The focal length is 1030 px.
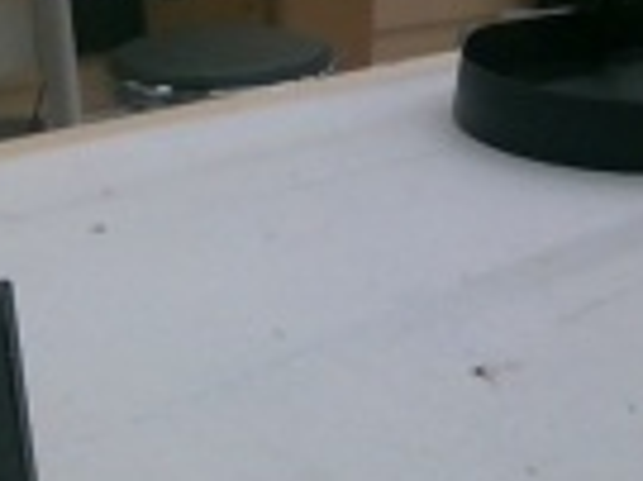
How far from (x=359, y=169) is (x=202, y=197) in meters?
0.064

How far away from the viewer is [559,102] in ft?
1.308

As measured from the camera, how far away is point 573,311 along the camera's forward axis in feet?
0.948

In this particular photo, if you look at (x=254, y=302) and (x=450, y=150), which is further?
(x=450, y=150)

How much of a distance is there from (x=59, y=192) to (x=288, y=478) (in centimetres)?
20.0

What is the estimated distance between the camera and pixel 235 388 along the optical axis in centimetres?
25.4

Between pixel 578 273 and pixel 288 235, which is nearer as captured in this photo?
pixel 578 273

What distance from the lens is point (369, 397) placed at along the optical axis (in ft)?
0.817

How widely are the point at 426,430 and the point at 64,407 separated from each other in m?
0.085

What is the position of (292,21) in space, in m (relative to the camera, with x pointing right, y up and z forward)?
(-0.054, 0.460, 2.201)

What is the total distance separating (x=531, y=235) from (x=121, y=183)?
156 millimetres

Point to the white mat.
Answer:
[411,416]

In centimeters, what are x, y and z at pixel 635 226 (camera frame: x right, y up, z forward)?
(10.9, 0.5, 35.0)

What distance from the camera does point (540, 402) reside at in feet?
0.801

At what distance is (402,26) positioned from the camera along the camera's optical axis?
3.202m

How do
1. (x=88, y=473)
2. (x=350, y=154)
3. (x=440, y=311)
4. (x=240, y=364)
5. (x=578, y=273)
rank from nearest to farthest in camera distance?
(x=88, y=473) → (x=240, y=364) → (x=440, y=311) → (x=578, y=273) → (x=350, y=154)

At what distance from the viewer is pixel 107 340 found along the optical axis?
0.911 ft

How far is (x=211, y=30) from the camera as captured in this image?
1.511 m
